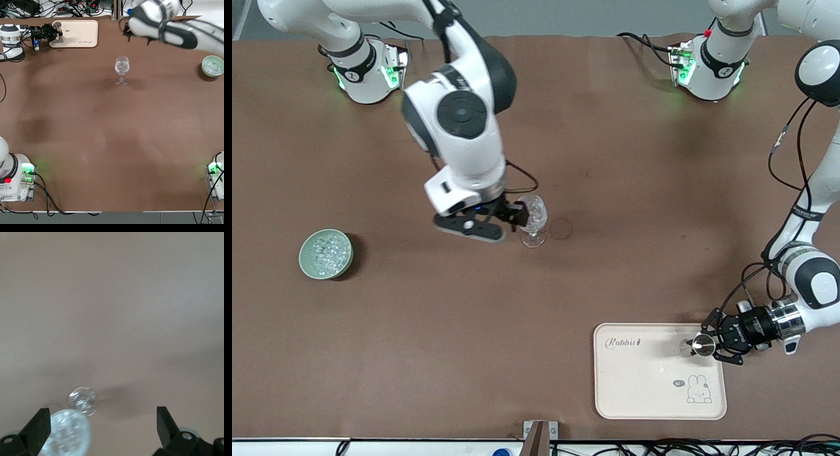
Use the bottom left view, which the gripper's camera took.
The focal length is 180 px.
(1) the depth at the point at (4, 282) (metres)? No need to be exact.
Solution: around 0.40m
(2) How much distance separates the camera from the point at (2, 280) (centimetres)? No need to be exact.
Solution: around 40cm
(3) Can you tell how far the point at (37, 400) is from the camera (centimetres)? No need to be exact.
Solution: around 42cm
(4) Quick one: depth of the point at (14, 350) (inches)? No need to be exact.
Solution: around 16in
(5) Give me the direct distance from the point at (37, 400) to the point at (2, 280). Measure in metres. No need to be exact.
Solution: around 0.28m
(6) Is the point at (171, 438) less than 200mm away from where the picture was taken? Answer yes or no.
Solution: yes
